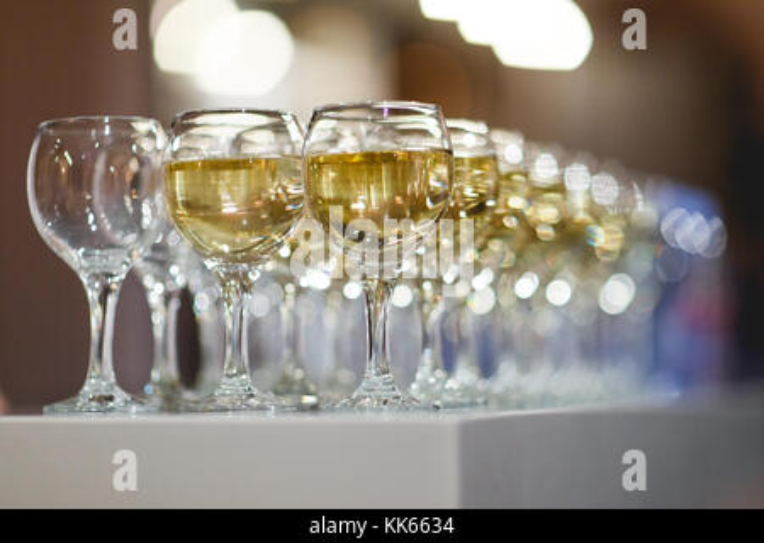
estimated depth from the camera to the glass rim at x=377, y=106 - 980 mm
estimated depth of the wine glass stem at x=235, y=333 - 1015 mm
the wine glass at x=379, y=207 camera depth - 961 mm
